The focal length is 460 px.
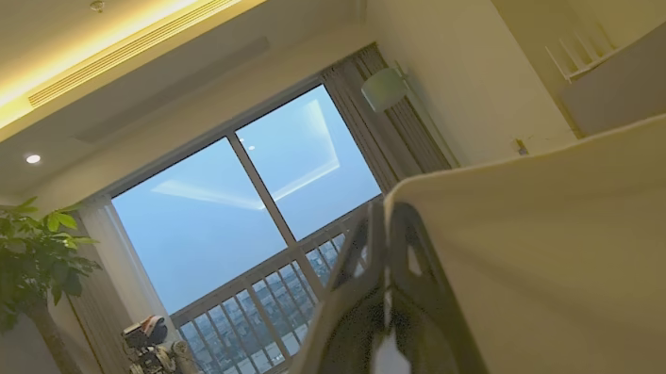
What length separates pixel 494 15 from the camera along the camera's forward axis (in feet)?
5.689

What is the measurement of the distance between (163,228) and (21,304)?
1.187 meters

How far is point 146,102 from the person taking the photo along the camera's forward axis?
3.434 m

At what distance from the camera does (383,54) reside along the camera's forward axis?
3.704 metres

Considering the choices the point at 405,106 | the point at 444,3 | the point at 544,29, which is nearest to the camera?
the point at 544,29

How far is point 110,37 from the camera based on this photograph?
9.425ft

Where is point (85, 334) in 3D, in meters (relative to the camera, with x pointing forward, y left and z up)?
(3.373, 1.705, -1.027)

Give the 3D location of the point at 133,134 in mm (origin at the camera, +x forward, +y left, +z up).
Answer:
(3741, 1537, 413)

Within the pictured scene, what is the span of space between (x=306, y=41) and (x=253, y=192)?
1.308 metres

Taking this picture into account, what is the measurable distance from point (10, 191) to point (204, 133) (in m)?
1.470

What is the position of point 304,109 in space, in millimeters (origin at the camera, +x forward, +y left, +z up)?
(3920, 233, 653)

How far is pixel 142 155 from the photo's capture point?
146.70 inches

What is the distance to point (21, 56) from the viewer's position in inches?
104.55

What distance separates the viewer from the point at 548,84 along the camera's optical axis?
1649 millimetres

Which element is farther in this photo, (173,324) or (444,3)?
(173,324)

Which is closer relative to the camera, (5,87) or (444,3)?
(444,3)

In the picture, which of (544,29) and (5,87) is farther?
(5,87)

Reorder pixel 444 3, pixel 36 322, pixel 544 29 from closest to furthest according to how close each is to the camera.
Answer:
pixel 544 29 < pixel 444 3 < pixel 36 322

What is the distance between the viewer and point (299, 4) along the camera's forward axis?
3.184 m

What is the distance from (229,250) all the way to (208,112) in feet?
3.685

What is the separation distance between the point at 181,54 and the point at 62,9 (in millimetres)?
721

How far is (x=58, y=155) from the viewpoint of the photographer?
3.532m

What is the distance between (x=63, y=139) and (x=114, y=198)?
2.379ft
